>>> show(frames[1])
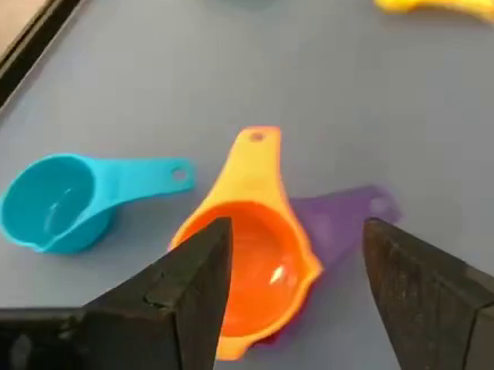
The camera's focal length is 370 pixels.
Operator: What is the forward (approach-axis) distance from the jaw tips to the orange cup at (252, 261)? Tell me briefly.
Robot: Approx. 9.5cm.
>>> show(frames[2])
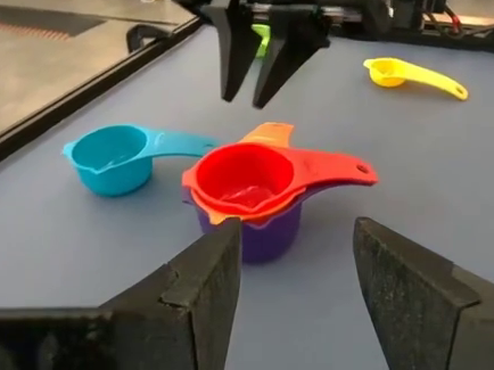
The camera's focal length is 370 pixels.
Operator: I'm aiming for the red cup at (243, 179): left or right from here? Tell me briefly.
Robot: Left, as far as I can tell.
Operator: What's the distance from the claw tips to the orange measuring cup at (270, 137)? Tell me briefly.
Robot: Around 20.5cm to the orange measuring cup at (270, 137).
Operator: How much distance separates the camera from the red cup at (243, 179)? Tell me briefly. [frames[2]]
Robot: Its depth is about 29.8cm.
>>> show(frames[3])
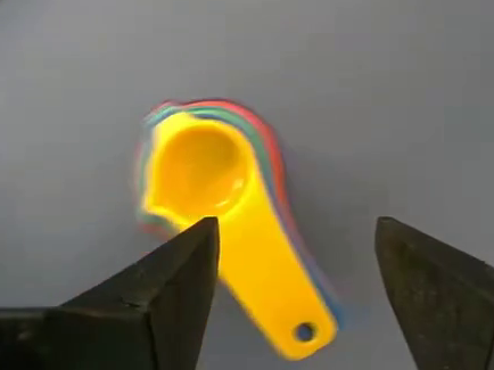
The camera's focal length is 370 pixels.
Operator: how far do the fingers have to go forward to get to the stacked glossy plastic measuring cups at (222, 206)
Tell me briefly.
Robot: 7.2cm.
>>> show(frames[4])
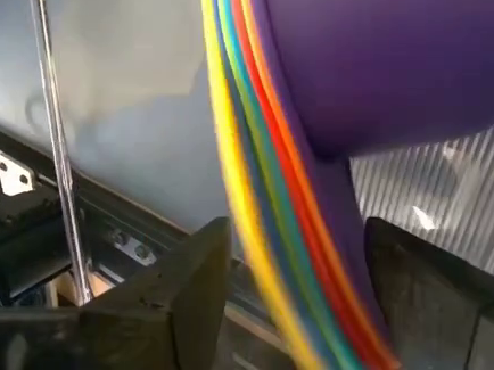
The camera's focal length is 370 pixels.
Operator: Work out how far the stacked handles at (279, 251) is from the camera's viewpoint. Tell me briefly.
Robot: It's roughly 9.1cm from the lens.
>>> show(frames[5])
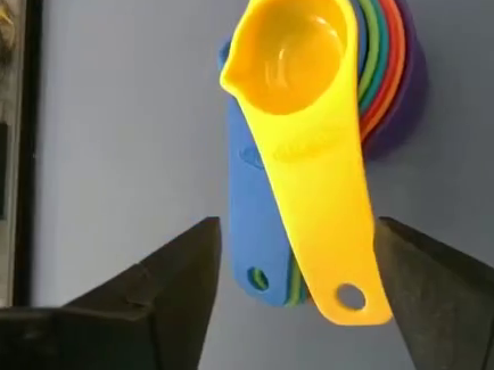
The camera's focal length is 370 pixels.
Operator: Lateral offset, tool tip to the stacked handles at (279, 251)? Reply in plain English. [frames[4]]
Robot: 0.7cm to the left to line up with the stacked handles at (279, 251).
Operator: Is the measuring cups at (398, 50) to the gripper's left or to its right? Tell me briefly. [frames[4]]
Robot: Pretty sure it's right.
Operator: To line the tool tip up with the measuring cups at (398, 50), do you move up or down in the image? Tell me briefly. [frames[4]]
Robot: The answer is up.
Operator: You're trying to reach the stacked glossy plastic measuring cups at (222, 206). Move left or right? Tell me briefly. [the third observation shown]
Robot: left
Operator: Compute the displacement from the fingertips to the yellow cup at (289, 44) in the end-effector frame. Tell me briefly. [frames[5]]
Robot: Go 0.1cm to the left, 5.2cm up and 4.9cm forward.
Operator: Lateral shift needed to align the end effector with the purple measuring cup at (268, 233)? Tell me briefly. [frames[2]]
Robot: Something like 0.9cm to the left.
